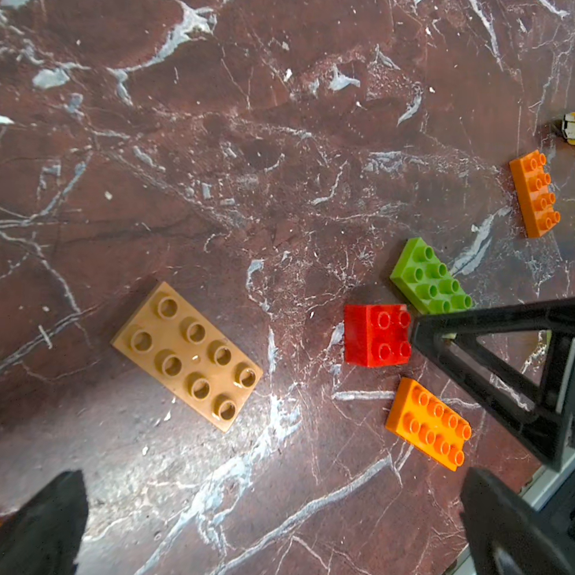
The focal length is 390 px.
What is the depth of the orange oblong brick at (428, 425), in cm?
23.2
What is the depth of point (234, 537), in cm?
18.6
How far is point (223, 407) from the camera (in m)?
0.17
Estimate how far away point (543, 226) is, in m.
0.33
